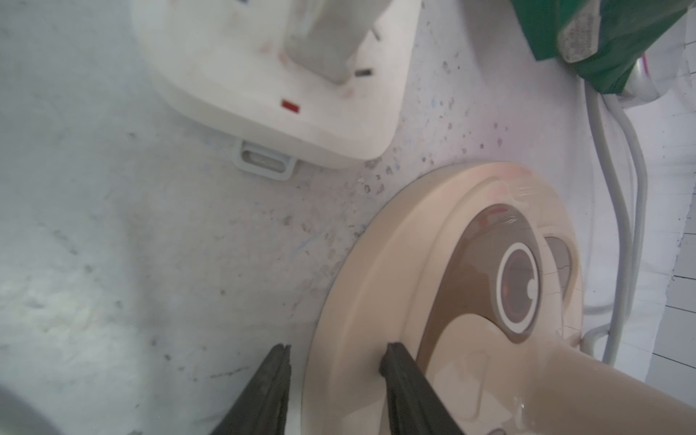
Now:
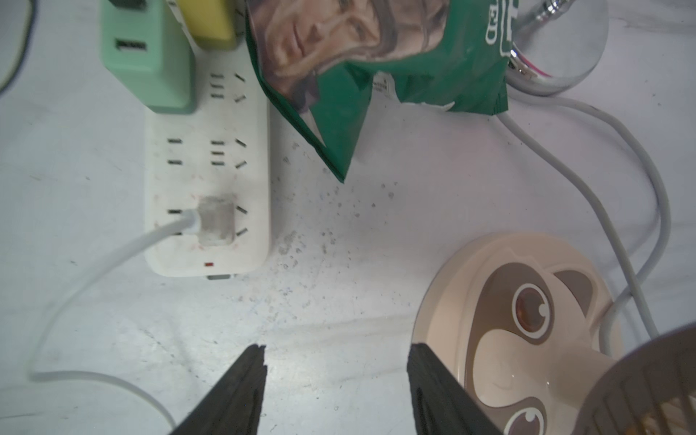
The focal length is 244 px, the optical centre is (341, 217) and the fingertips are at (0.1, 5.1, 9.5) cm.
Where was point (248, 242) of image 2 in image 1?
[371, 98]
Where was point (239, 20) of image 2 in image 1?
out of view
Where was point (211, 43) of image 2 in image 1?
out of view
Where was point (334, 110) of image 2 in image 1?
out of view
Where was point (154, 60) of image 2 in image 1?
out of view
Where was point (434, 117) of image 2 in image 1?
[553, 66]
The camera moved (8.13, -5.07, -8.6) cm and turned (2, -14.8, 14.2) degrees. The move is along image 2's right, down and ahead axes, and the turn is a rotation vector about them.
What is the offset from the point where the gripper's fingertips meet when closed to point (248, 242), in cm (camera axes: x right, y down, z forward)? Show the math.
Match in image 1: (371, 98)
Lens distortion: small
Corrected for the turn = (371, 98) rotated by (-2, 14.8, -14.2) degrees = (406, 91)
Parallax in x = 406 − 248 = 158 px
Pixels from centre = 406 − 341 = 65 px
Depth = (focal length × move right − pixels from centre × move ahead) / parallax = (244 × 8.13 − 65 × (-8.6)) / 158 = (1983.72 − (-559)) / 158 = 2542.72 / 158 = 16.1 cm
Right of the camera ≈ -6.2 cm
Down from the camera ≈ 1.5 cm
Offset = (right, down, depth) − fingertips = (-6.2, 1.5, 16.1) − (0.1, 5.1, 9.5) = (-6.3, -3.6, 6.6) cm
Between the fingers? no
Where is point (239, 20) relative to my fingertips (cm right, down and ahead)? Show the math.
Match in image 1: out of view, so can't triangulate
Depth ≈ 16.3 cm
Right of the camera ≈ -6.9 cm
Down from the camera ≈ -12.3 cm
Offset = (right, down, depth) − fingertips = (-6.9, -12.3, 16.3) − (0.1, 5.1, 9.5) = (-7.0, -17.4, 6.8) cm
Between the fingers? no
